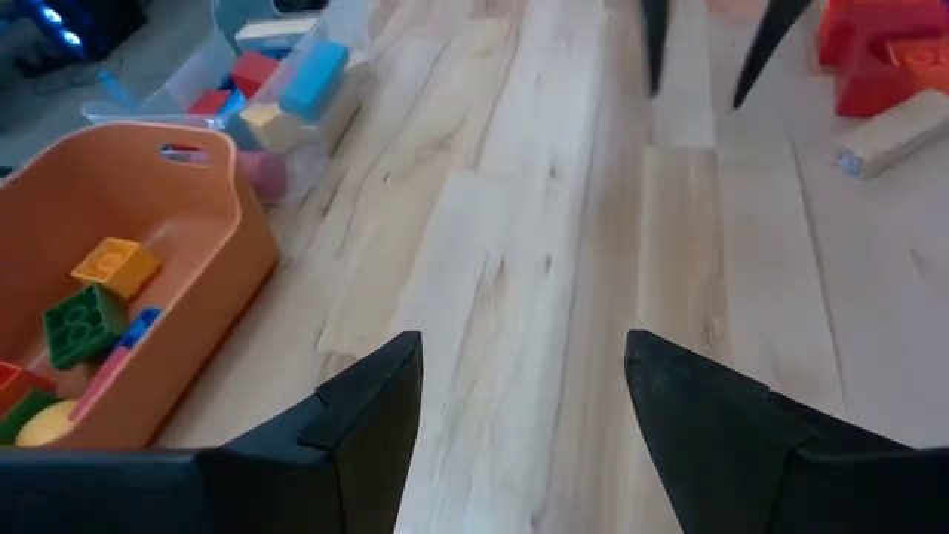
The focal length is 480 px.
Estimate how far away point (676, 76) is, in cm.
36.0
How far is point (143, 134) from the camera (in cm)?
29.3
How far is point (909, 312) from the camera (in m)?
0.223
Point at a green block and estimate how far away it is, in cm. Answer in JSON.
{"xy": [86, 321], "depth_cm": 27.6}
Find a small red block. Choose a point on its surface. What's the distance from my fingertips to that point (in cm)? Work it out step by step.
Where the fingertips would meet: pixel (523, 355), depth ≈ 11.0 cm
Small red block: pixel (255, 67), depth ≈ 36.8 cm
Forward = object depth − fingertip depth = 36.8 − 11.0 = 25.8 cm
Right of the fingertips ≈ -18.3 cm
Down from the fingertips ≈ -17.7 cm
Distance = √(forward² + right² + down²) = √(25.8² + (-18.3)² + (-17.7)²) = 36.2 cm
